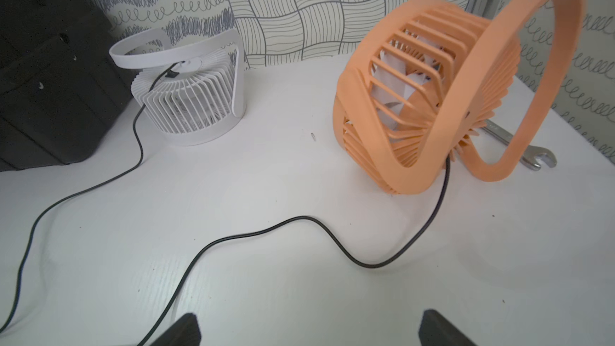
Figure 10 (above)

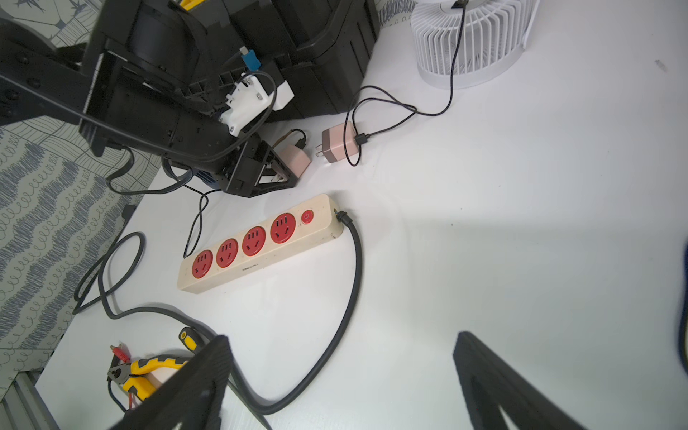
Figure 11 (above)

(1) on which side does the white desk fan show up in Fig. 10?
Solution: left
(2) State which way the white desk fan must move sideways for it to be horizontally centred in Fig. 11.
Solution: left
